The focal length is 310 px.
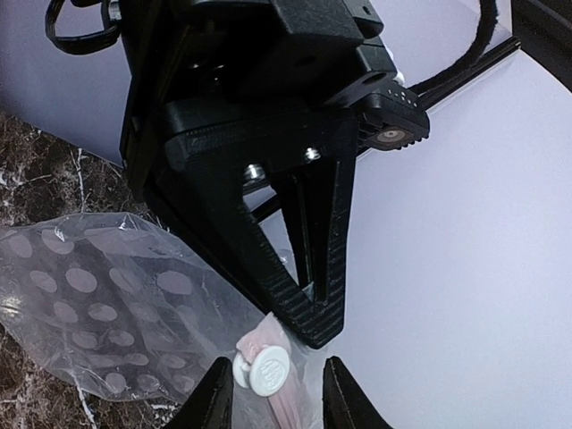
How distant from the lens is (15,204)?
0.991 ft

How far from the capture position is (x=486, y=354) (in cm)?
46.7

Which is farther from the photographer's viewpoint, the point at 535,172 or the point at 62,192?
the point at 535,172

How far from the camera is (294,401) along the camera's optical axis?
8.8cm

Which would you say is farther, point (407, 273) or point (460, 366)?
point (407, 273)

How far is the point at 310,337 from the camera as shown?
9.4 centimetres

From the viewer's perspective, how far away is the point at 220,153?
71 millimetres

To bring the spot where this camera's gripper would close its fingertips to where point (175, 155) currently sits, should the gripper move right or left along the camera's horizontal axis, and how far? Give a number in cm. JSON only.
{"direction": "left", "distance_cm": 2.3}

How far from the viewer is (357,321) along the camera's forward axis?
645mm

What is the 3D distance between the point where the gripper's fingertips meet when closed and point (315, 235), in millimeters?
48

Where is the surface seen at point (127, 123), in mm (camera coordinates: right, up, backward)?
(-48, 29, -86)

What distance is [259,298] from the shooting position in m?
0.089

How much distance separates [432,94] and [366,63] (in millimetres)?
753

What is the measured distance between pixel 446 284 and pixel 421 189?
0.227m

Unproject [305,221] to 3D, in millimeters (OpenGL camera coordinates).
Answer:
(10, -2, -108)

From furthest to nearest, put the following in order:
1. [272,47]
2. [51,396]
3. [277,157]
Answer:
[51,396] > [277,157] > [272,47]

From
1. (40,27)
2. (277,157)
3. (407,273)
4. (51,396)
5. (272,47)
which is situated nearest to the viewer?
(272,47)

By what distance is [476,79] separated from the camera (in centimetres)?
63.8

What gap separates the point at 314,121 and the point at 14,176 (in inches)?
17.37

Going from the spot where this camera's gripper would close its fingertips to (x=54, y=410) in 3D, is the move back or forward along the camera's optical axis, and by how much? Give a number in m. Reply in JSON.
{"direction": "forward", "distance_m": 0.125}

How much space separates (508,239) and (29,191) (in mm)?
850

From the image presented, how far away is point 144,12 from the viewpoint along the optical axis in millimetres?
72

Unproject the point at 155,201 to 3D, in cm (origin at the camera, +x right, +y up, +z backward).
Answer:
(-3.8, 0.4, -9.0)

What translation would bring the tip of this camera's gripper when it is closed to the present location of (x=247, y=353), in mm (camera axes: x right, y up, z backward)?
(-9, 14, 15)

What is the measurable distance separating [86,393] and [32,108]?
46.0 cm
